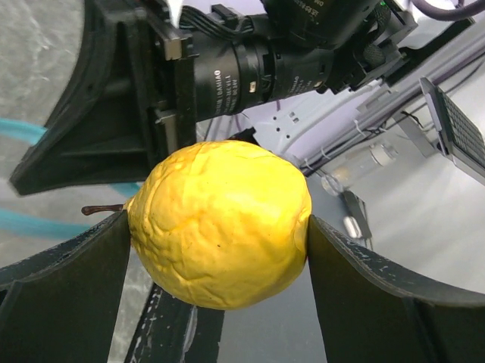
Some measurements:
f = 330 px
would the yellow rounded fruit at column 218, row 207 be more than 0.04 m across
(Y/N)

Y

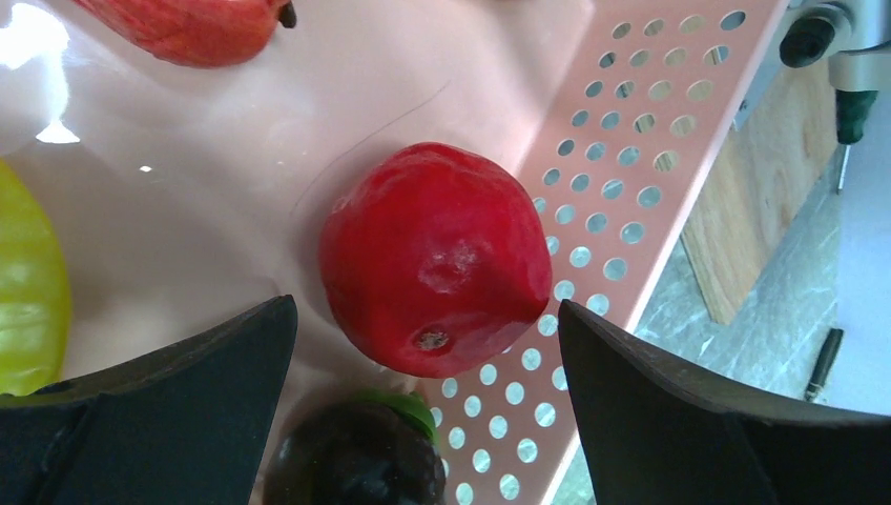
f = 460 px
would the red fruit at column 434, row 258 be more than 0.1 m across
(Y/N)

N

